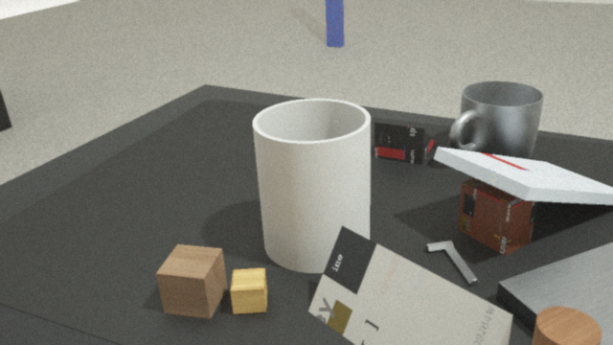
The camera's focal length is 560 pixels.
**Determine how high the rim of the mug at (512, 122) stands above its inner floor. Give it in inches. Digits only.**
2.4

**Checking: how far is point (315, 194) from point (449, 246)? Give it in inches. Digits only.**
4.7

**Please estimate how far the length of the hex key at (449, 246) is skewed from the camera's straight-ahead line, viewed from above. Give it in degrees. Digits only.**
9

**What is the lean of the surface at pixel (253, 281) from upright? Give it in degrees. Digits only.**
90

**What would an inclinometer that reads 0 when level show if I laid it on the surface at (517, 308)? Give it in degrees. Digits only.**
90

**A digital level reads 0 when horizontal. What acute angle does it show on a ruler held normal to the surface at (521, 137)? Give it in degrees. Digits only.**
3

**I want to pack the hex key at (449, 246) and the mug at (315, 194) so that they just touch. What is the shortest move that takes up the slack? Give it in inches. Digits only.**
1.7

